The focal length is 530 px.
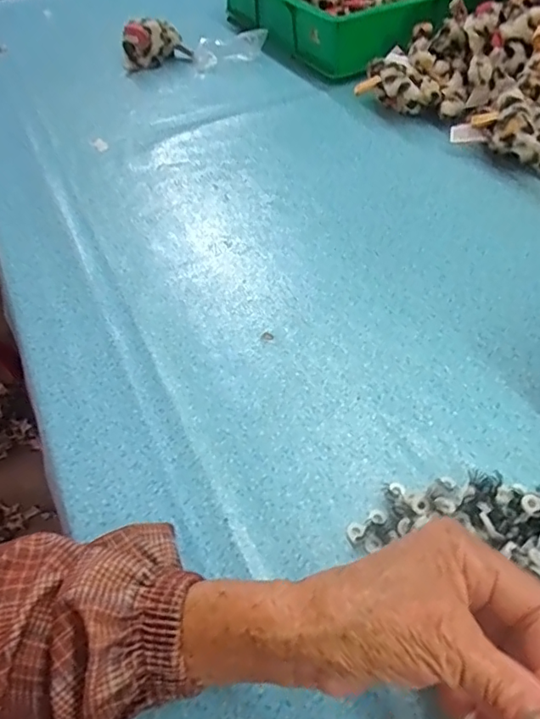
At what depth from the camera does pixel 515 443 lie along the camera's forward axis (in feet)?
1.20

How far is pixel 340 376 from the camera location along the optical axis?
0.41m

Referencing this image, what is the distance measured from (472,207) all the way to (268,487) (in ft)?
1.22

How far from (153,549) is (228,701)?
86 mm

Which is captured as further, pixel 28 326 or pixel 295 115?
pixel 295 115

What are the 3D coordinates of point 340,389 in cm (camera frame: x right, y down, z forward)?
(5.3, 2.3, 40.2)

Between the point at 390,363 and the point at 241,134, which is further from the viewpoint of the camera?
the point at 241,134

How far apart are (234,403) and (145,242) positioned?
0.734 ft

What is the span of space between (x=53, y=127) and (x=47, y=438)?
0.51 metres

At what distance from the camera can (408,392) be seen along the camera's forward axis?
15.59 inches

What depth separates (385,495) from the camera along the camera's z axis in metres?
0.34

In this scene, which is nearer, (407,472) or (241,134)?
(407,472)

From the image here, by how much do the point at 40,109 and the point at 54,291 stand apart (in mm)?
418

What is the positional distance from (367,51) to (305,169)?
0.876 feet

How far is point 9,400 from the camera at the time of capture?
1344 mm

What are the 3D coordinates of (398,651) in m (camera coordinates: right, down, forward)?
(0.050, 0.114, 0.209)

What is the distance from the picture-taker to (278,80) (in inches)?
30.13

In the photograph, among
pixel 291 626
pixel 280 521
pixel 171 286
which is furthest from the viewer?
pixel 171 286

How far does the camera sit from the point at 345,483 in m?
0.35

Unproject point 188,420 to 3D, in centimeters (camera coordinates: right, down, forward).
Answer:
(-5.9, 4.4, 39.0)

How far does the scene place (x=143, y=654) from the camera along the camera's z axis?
243mm

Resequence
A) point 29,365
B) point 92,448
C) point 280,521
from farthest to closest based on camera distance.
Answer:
point 29,365
point 92,448
point 280,521

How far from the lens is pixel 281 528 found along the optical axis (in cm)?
33.4
